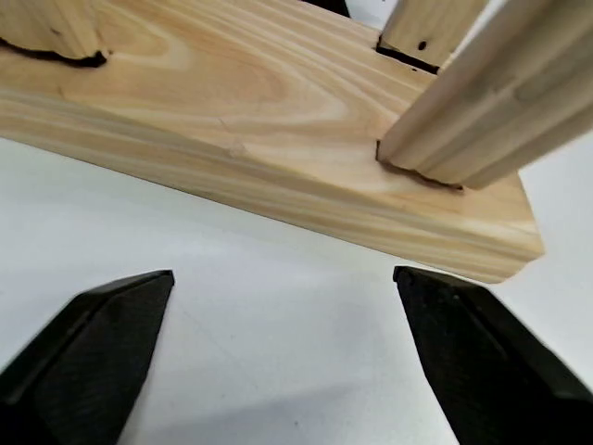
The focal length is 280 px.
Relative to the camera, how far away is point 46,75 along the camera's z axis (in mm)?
96

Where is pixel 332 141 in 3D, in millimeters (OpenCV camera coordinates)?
(16, -40, 113)

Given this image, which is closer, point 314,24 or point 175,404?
point 175,404

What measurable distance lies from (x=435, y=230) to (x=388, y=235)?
18 millimetres

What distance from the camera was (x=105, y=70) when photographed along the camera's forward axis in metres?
0.102

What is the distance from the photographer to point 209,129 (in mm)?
100

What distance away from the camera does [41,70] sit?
0.096 meters

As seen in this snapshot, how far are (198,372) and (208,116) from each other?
89 mm

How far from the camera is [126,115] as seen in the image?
0.095 m

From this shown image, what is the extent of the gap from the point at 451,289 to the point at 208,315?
0.076m

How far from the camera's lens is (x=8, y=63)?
3.75 inches

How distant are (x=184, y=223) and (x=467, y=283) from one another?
0.327 ft

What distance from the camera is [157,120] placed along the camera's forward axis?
0.096 m

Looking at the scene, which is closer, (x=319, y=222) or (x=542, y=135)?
(x=542, y=135)

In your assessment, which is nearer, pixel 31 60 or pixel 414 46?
pixel 31 60

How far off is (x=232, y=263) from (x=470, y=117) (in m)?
0.093

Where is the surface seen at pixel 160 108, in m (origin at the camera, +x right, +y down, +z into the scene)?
(-0.046, -0.047, 0.099)

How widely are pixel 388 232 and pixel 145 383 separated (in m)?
0.103

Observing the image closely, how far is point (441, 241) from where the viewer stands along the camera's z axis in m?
0.116

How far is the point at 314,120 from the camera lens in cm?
11.6

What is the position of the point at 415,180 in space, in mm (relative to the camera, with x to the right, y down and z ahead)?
(49, -25, 113)
